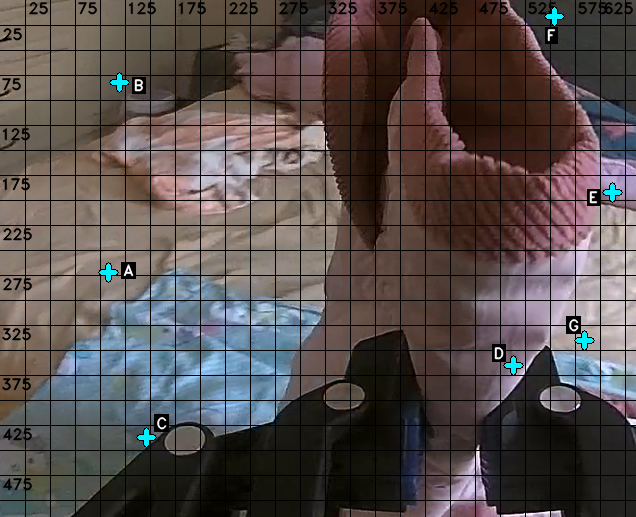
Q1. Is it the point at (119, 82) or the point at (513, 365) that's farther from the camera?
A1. the point at (119, 82)

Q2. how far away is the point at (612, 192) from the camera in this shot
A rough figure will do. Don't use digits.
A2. one hundred five centimetres

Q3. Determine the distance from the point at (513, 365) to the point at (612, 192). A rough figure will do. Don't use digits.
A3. one hundred nineteen centimetres

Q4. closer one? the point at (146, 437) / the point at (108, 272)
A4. the point at (146, 437)

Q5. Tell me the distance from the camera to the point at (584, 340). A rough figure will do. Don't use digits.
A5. sixty-five centimetres

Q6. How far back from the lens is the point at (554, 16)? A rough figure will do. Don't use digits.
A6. one hundred fifty-eight centimetres

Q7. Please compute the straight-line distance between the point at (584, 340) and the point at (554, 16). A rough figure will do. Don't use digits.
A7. one hundred forty-five centimetres

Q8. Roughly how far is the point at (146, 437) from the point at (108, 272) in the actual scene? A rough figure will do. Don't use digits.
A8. thirty-two centimetres

